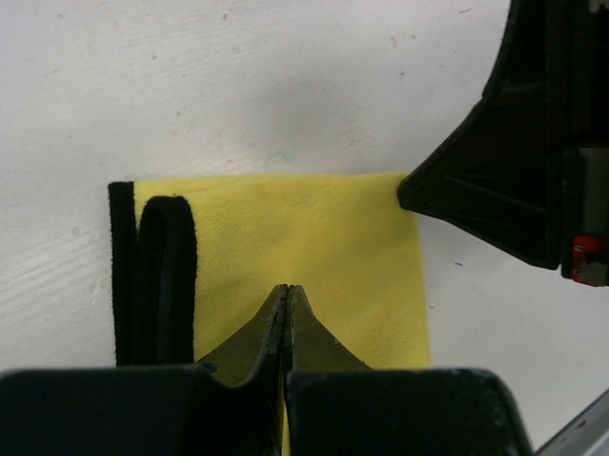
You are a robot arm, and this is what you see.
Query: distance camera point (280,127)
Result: 20.0 centimetres from the camera.
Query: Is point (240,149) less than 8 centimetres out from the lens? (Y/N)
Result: N
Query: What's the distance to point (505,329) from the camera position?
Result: 23.1 centimetres.
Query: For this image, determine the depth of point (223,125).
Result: Depth: 19.1 centimetres.
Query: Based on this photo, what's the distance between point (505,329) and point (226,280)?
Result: Approximately 17.8 centimetres.
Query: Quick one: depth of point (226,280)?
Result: About 15.9 centimetres.
